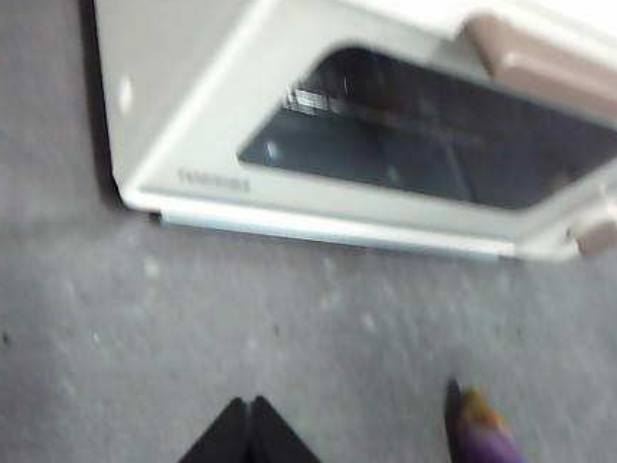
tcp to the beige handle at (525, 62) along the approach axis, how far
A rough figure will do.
The beige handle at (525, 62): 6 inches.
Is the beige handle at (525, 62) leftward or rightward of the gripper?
Right, no doubt.
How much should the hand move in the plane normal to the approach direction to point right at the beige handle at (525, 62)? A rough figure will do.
Go 4 inches right and 2 inches up.
